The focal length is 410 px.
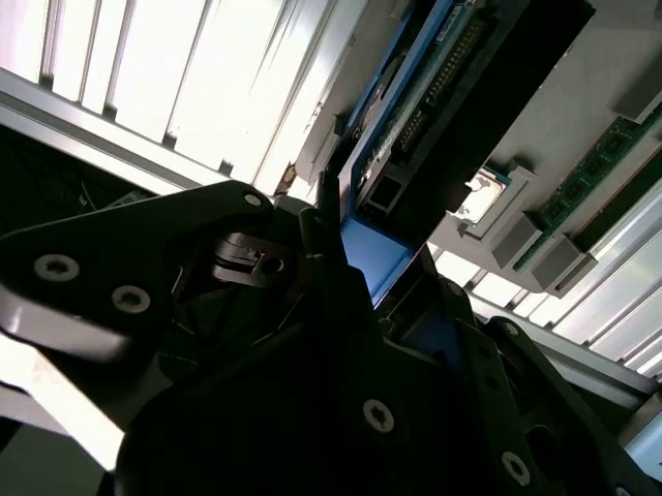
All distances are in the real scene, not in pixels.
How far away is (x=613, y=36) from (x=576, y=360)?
254mm

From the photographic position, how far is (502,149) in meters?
0.25

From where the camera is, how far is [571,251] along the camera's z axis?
0.872 ft

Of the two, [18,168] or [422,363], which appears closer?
[422,363]

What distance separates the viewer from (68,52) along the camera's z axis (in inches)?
9.43

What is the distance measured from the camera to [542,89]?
9.17 inches

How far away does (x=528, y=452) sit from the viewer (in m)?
0.07

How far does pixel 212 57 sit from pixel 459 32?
18.3cm

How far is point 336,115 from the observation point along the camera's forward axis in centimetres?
24.7

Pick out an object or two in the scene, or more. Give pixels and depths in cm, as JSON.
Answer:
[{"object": "disk", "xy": [398, 135], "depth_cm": 10.6}]

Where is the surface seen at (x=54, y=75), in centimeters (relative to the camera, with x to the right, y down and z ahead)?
(-16.8, -10.4, 24.7)

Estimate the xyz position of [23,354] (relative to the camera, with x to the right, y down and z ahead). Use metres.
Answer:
(-0.048, 0.017, 0.064)

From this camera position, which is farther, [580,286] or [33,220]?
[33,220]

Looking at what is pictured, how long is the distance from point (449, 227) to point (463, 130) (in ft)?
0.60

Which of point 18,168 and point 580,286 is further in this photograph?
point 18,168

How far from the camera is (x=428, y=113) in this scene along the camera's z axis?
101 mm

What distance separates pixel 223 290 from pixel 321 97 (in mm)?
177

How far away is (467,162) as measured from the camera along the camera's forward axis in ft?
0.34
